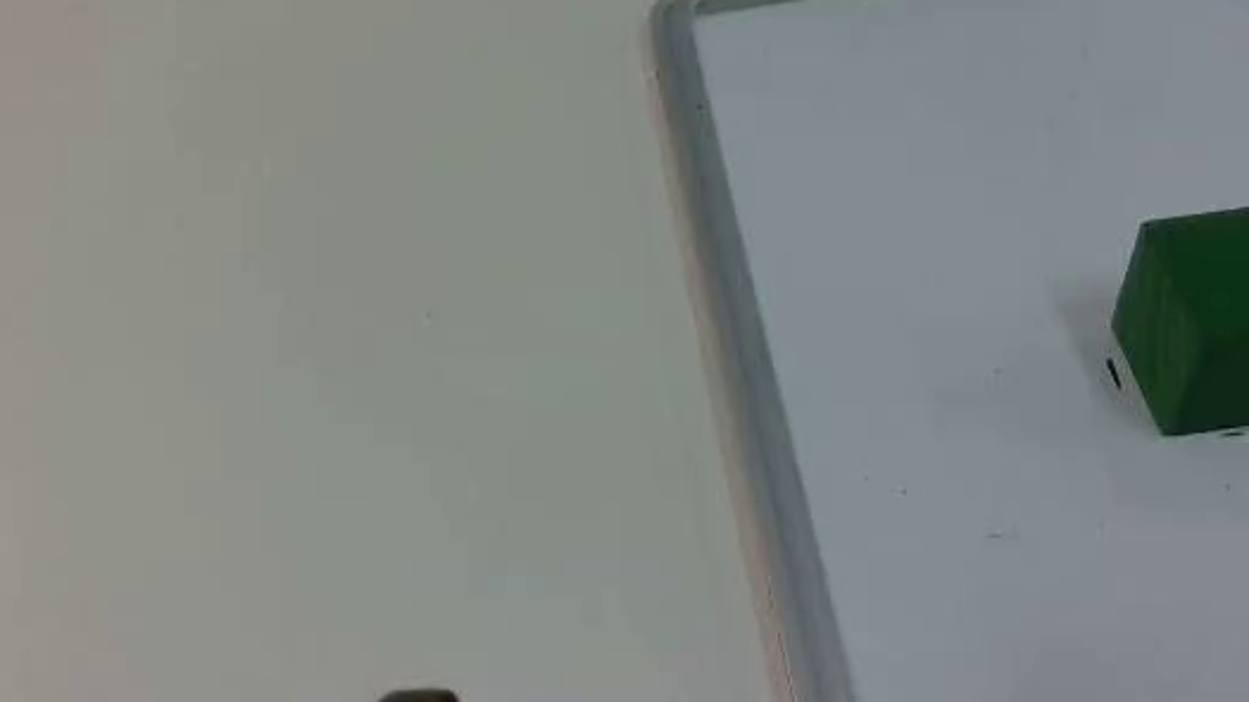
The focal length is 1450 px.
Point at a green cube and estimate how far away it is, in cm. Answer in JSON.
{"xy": [1183, 308], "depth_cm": 42.8}
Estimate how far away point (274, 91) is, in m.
0.62
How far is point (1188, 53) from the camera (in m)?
0.57
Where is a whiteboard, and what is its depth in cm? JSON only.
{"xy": [945, 146], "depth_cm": 55.1}
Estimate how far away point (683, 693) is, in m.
0.42
